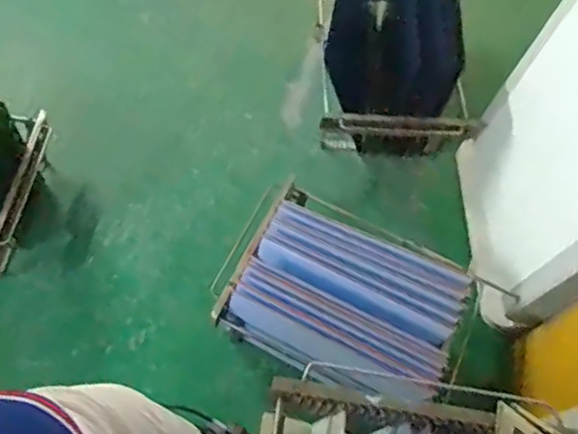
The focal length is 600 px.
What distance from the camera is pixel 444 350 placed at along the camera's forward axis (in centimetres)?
130.8

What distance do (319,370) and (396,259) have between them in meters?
0.59

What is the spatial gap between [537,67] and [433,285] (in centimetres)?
58.6

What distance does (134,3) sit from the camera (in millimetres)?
2089

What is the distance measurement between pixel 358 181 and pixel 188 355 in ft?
2.24

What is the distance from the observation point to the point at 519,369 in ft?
4.95

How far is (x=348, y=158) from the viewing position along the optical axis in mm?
1769

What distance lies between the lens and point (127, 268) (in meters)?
1.61

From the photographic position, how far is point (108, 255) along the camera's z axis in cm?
162.2

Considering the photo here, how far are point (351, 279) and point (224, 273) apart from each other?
11.28 inches

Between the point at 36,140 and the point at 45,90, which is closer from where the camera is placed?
the point at 36,140

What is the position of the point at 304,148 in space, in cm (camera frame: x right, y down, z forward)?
(4.2, -20.3, 176.4)

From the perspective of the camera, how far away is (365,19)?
5.472ft

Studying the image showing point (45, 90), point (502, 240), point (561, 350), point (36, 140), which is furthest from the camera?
point (45, 90)

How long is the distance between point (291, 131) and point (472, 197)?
0.55 meters

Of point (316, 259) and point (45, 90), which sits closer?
point (316, 259)

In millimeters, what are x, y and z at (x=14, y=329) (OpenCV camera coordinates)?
(-692, 280, 1485)

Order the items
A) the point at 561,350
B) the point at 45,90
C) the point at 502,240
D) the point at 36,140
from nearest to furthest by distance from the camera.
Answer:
1. the point at 561,350
2. the point at 36,140
3. the point at 502,240
4. the point at 45,90

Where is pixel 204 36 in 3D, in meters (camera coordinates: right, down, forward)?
(-0.302, -0.643, 2.096)

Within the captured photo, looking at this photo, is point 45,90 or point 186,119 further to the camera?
point 45,90

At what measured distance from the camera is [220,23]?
210.5 cm

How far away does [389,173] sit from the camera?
5.790ft

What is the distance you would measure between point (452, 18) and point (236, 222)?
30.68 inches
